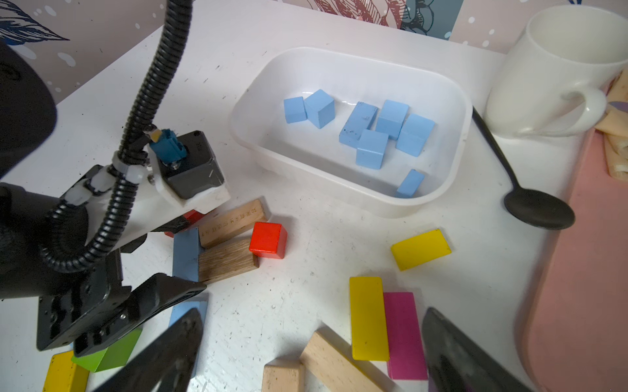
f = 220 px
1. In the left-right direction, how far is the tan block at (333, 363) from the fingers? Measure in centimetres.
1.7 cm right
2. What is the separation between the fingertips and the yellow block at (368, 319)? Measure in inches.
4.3 in
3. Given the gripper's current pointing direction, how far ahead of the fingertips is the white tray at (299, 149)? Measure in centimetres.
23.2 cm
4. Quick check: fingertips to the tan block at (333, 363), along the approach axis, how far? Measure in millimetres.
43 mm
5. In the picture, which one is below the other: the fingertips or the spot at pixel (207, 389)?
The spot at pixel (207, 389)
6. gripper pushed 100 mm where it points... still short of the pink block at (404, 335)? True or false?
False
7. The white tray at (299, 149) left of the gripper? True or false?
True
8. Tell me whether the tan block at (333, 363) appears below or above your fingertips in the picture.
Below
